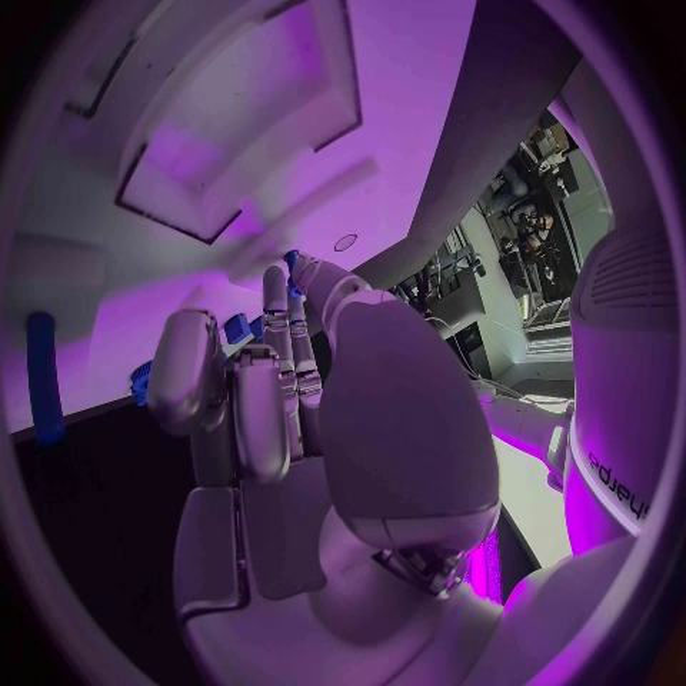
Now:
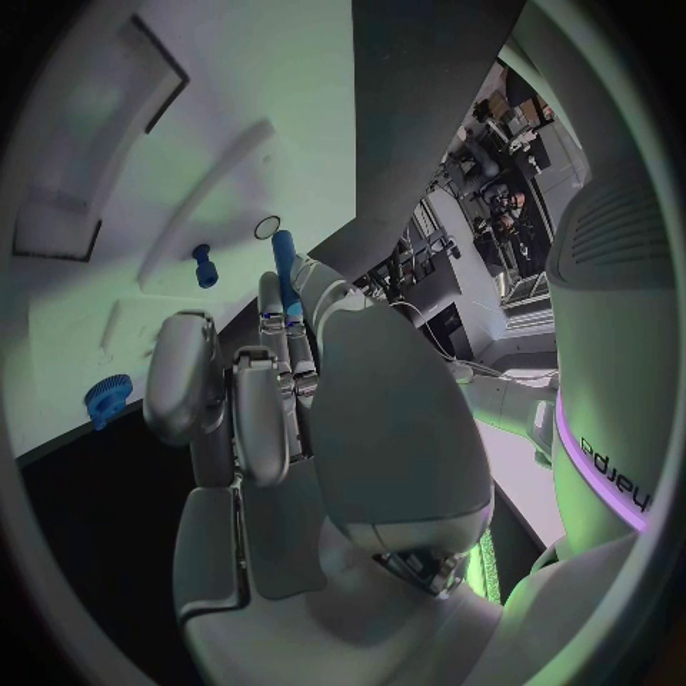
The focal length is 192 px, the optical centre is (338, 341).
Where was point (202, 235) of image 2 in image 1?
[297, 240]
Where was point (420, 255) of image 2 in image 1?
[447, 270]
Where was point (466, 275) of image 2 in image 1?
[490, 294]
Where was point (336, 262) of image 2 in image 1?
[376, 275]
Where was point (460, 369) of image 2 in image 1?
[484, 388]
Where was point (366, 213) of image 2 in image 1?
[414, 234]
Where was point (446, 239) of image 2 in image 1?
[473, 257]
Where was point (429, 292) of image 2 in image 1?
[453, 308]
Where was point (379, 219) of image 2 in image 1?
[422, 239]
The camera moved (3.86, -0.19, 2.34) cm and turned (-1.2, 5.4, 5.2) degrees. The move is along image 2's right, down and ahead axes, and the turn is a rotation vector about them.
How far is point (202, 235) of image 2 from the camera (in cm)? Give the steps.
Match in image 1: (297, 240)
Lens distortion: too large to triangulate
Depth by eye ≈ 9.2 cm
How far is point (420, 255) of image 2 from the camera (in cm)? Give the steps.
Match in image 1: (447, 270)
Lens distortion: too large to triangulate
Depth by eye ≈ 137.3 cm
